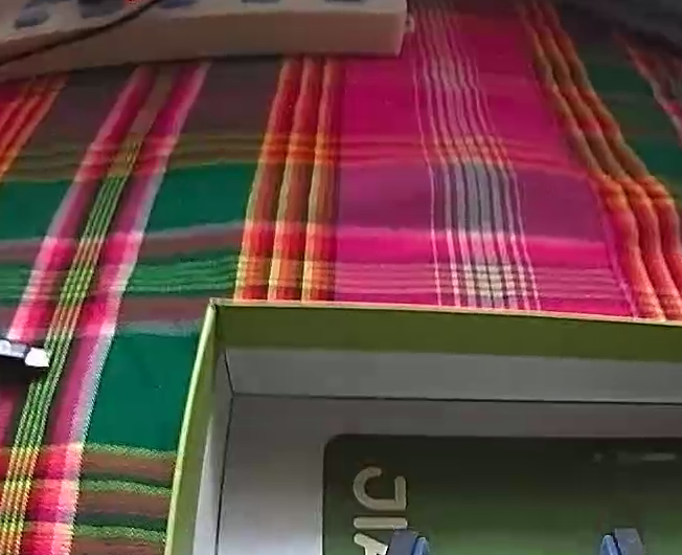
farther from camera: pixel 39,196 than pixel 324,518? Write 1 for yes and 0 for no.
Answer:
1
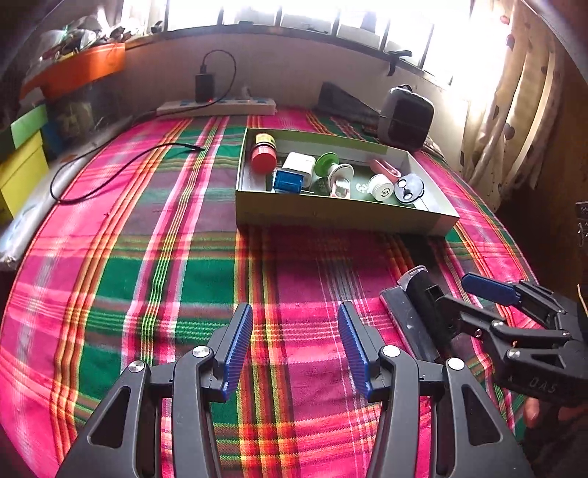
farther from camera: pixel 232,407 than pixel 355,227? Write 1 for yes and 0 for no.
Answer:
0
